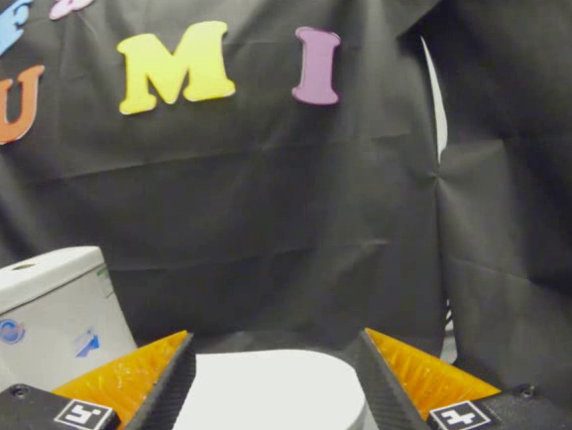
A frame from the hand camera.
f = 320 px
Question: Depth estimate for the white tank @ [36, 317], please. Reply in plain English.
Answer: Roughly 34.1 centimeters from the viewpoint.

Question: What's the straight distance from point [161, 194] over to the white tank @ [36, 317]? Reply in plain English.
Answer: Estimated: 69.5 centimeters.

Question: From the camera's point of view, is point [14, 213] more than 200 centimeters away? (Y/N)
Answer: N

